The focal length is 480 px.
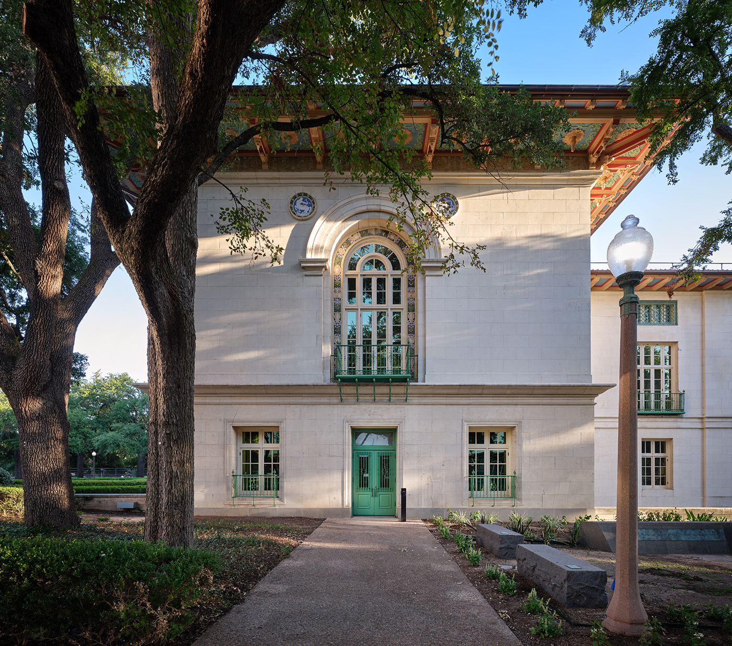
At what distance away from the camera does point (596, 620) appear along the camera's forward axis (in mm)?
5355

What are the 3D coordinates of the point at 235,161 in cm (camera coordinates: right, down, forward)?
(-453, -562, 1683)

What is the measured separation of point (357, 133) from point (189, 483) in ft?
22.2

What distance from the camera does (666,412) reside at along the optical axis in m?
21.9

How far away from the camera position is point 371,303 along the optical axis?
55.8ft

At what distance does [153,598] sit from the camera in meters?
5.01

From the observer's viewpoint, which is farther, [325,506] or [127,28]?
[325,506]

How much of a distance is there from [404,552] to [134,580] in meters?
6.68

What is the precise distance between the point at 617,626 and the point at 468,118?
30.2 ft

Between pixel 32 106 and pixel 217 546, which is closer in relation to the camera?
pixel 217 546

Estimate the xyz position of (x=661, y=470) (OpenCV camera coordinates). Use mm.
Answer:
(13400, 6706, 22016)

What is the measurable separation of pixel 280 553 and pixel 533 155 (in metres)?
10.2

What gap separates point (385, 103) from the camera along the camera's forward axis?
8445 millimetres

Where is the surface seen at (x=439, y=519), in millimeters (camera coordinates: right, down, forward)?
(2142, 5684, 14039)

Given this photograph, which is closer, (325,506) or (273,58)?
(273,58)

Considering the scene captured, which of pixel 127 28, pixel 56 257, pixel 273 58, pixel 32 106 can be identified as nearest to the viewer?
pixel 127 28

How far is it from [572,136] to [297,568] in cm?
1506

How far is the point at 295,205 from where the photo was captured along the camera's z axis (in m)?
16.8

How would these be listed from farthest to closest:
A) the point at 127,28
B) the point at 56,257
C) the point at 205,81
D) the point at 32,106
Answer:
the point at 32,106 → the point at 56,257 → the point at 127,28 → the point at 205,81

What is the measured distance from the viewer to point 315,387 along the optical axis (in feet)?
52.2

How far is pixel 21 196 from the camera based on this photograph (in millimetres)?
12836

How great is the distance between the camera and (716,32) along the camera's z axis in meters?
8.18

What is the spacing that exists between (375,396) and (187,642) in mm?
11111
